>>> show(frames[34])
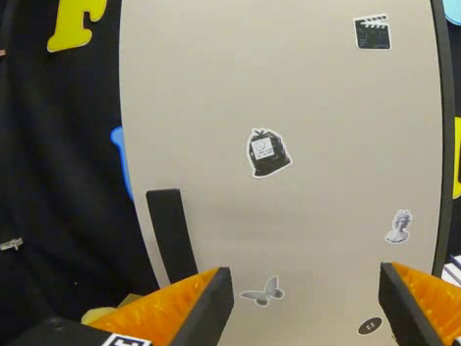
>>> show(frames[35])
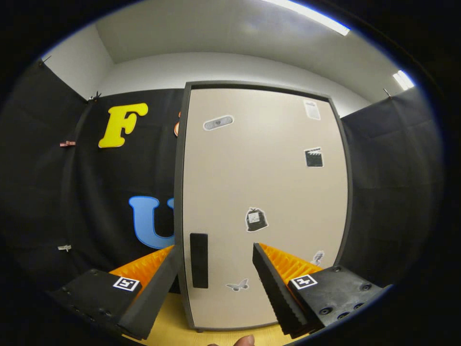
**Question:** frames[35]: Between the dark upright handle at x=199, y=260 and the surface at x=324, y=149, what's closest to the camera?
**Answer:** That would be the dark upright handle at x=199, y=260.

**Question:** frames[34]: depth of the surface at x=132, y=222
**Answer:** Somewhere near 885 mm.

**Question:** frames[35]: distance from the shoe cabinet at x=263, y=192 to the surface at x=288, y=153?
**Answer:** Somewhere around 100 mm.

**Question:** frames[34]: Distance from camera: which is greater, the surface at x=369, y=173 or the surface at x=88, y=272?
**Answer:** The surface at x=88, y=272 lies farther out.

